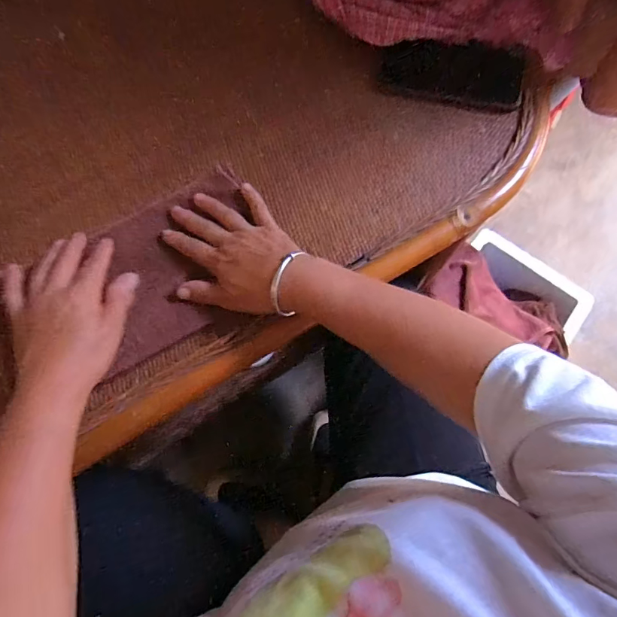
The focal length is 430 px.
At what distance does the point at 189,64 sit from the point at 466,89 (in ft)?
1.06

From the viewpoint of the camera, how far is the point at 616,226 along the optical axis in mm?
1027

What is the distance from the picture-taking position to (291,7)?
1.654 feet

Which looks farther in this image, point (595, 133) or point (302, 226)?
point (595, 133)

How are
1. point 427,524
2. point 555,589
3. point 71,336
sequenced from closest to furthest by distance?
point 555,589 → point 427,524 → point 71,336

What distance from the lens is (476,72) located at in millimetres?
496

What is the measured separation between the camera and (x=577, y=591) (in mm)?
188

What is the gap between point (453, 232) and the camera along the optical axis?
455mm

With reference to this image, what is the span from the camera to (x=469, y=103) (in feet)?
1.64

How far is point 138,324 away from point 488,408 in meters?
0.31

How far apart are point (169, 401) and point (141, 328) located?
73 millimetres

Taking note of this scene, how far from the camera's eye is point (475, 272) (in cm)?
72.8

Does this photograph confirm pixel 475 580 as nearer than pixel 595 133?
Yes

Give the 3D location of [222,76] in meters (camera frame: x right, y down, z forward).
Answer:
(-0.101, -0.271, 0.507)

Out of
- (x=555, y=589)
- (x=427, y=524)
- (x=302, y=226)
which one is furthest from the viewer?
(x=302, y=226)

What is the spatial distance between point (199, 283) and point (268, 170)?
158mm

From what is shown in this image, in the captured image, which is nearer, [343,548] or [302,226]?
[343,548]

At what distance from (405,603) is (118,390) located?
0.967 ft

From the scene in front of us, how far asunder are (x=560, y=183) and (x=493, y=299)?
52.9cm

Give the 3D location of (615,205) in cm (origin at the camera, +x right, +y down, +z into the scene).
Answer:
(74.6, -24.9, 105.4)

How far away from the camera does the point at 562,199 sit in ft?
3.47

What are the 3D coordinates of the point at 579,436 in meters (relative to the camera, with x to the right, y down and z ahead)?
(0.154, 0.073, 0.247)

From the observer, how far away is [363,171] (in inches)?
18.95
